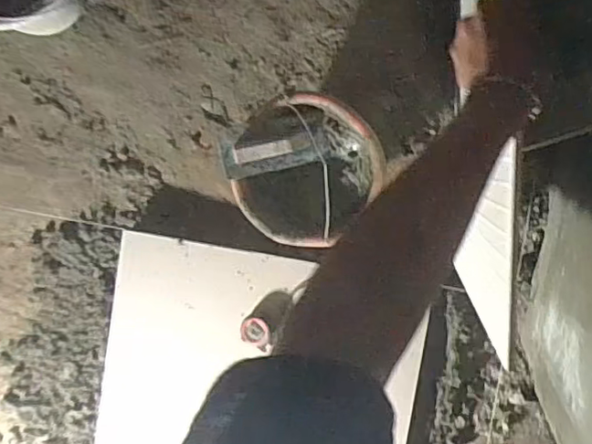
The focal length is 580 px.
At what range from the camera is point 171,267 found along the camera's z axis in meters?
1.17

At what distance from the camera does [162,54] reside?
1.18m

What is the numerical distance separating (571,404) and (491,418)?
0.46 m

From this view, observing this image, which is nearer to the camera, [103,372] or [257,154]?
[257,154]

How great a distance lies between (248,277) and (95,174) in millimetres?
360

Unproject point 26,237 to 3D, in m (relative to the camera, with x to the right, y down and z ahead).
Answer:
(-0.509, 0.030, 1.285)

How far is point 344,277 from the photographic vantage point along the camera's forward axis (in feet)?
3.38

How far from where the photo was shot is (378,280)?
41.57 inches

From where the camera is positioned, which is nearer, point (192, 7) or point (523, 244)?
point (523, 244)

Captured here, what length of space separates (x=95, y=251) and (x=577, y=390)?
36.57 inches

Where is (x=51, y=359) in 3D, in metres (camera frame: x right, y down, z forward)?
(-0.461, 0.271, 1.273)

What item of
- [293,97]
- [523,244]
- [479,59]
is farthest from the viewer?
[523,244]

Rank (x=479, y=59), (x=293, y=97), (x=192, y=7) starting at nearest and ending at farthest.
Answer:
(x=479, y=59)
(x=293, y=97)
(x=192, y=7)

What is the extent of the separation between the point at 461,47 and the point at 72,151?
37.42 inches

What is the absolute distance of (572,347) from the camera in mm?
703

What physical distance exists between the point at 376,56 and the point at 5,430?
105.8 centimetres

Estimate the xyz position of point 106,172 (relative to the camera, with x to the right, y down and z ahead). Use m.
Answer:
(-0.348, -0.096, 1.224)

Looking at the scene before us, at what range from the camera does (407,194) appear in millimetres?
1009

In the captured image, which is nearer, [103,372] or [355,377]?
[355,377]

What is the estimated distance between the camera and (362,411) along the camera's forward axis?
1.03 m

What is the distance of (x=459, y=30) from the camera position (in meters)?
0.48

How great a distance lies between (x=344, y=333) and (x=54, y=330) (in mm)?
600

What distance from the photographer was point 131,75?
1.19m
